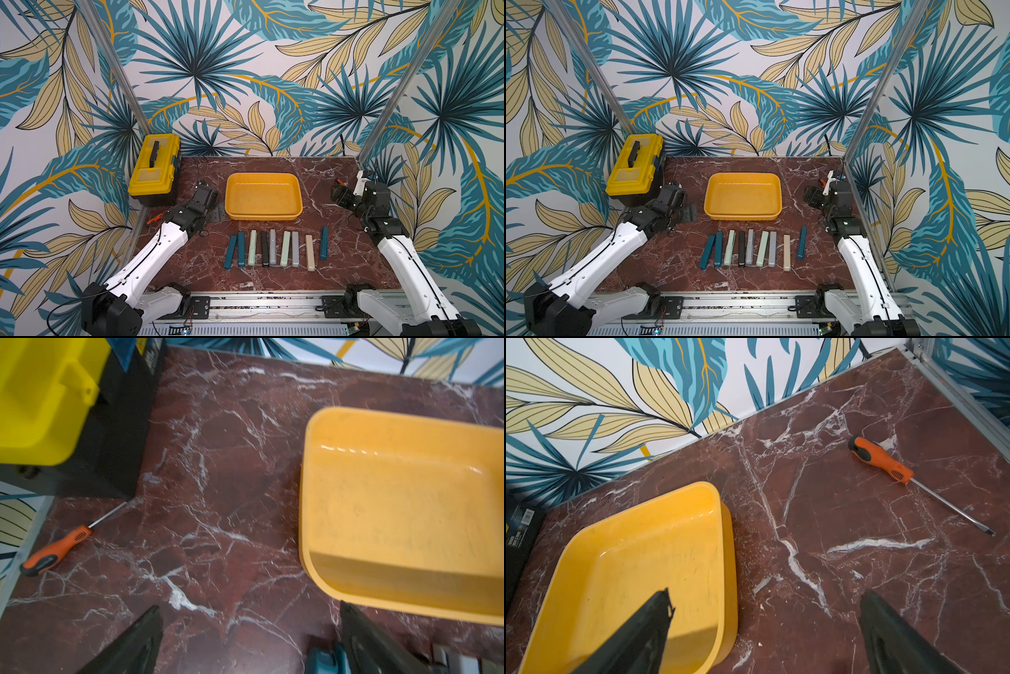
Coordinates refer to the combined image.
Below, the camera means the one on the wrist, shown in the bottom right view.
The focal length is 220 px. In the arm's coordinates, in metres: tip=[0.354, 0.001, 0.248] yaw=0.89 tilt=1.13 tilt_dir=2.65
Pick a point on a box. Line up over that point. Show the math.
Box: at (642, 572)
Spot straight below the gripper: (836, 632)
Gap right in the image: about -0.337 m
Gap up in the image: about 0.092 m
Image right, in the arm's axes = (cos(yaw), sin(yaw)) = (cos(0.89), sin(0.89)) = (0.629, 0.777)
Image up, in the arm's axes = (-sin(yaw), cos(yaw)) = (-0.777, 0.629)
Move = gap right * image right + gap up * image up = -0.337 * (0.629, 0.777) + 0.092 * (-0.777, 0.629) = (-0.283, -0.204) m
New position = tip + move = (0.354, 0.001) + (-0.283, -0.204) = (0.071, -0.203) m
Length of the move = sqrt((-0.283)^2 + (-0.204)^2) = 0.349 m
Lined up already (within 0.02 m)? 0.349 >= 0.02, so no
